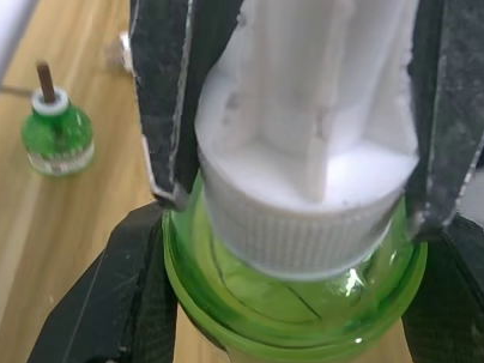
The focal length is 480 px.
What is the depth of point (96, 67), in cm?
38.9
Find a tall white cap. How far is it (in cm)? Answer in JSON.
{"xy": [322, 126], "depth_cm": 5.3}
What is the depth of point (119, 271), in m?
0.066
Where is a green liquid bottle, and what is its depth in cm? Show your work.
Position in the image: (292, 298)
Edges: (196, 130), (415, 131)
Size in pixels = sqrt((415 - 196)^2 + (131 - 130)^2) = 219 px
Actual size: about 2.8 cm
Depth = focal length * actual size / size in pixels = 480 * 2.8 / 219 = 6.1 cm
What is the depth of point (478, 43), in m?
0.057
